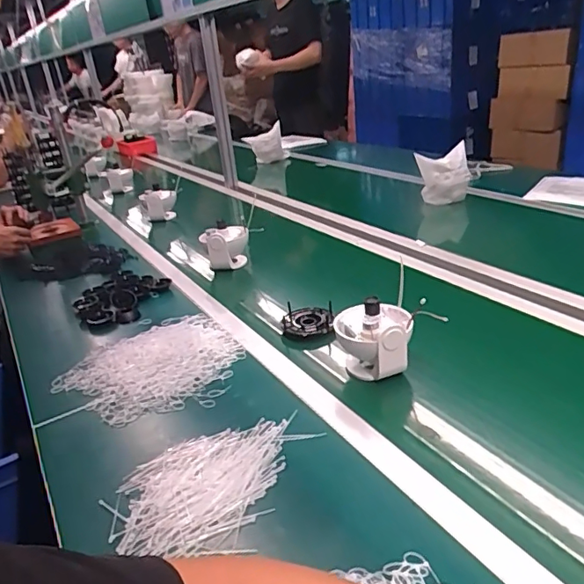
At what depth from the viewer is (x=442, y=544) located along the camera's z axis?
0.515m

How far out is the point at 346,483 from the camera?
60.6 centimetres

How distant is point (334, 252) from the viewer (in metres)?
1.365

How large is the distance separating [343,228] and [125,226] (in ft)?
2.595

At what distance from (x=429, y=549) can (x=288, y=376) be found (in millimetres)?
417

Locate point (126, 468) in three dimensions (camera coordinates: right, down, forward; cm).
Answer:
(-20.9, 22.2, 65.9)

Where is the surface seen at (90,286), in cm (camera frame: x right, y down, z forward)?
(-46.1, -1.3, 119.6)

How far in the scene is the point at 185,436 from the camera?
2.331ft

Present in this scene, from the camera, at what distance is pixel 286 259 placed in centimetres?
139.3

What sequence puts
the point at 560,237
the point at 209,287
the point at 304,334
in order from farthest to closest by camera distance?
the point at 560,237
the point at 209,287
the point at 304,334

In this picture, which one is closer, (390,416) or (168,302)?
(390,416)

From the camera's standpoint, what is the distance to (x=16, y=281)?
50.10 inches

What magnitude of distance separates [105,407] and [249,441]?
0.817 feet

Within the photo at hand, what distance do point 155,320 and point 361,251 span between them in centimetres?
55.6

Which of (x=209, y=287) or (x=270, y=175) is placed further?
(x=270, y=175)

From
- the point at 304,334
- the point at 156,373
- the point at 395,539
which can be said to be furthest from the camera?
the point at 304,334

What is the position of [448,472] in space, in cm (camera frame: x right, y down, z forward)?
(20.3, 23.5, 68.1)

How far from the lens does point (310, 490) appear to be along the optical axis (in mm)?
604

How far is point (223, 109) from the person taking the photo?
2630mm

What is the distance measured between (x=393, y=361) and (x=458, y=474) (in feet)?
0.565

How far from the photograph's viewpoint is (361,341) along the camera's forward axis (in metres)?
0.752

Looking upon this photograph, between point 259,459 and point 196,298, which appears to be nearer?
point 259,459

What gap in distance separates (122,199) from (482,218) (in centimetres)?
130.5
